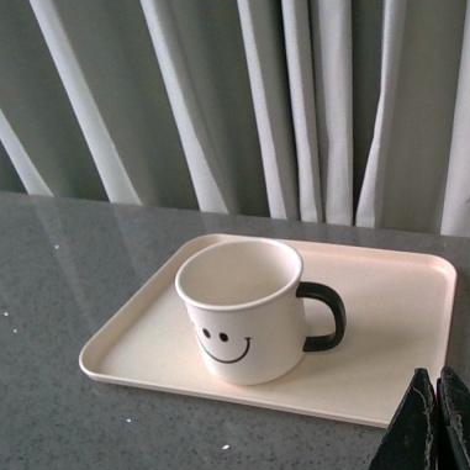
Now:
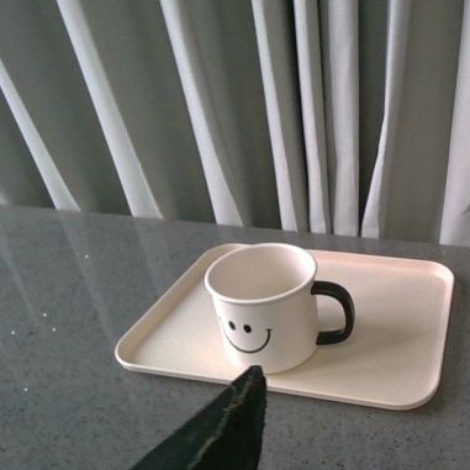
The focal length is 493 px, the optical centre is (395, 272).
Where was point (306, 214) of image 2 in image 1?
[296, 200]
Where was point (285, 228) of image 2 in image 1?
[274, 216]
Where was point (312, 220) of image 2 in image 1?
[303, 207]
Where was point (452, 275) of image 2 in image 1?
[454, 271]
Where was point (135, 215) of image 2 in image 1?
[112, 200]
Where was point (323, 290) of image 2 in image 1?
[310, 293]
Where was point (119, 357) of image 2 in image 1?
[82, 365]
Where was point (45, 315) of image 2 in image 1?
[6, 314]
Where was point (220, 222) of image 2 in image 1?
[203, 209]
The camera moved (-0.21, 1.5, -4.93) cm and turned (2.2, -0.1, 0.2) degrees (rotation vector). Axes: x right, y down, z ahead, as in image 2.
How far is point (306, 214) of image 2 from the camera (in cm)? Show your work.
Match in image 1: (296, 200)
Lens distortion: small
With the camera's turn undone = (296, 200) rotated by (-2.2, 0.1, -0.2) degrees = (297, 220)
Disparity in x = 297 − 306 = -9 px, too small to triangulate
Depth by eye ≈ 67.3 cm
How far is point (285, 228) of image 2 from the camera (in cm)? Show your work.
Match in image 1: (274, 216)
Lens distortion: small
With the camera's turn undone = (274, 216) rotated by (-2.2, 0.1, -0.2) degrees = (275, 236)
Disparity in x = 275 − 285 = -10 px
Pixels from centre = 275 − 395 = -120 px
Depth = (focal length × move right − pixels from centre × move ahead) ÷ disparity = (493 × (-0.21) − (-120) × (-4.93)) ÷ (-10) = (-103.53 − 591.6) ÷ (-10) = -695.13 ÷ (-10) = 69.5 cm
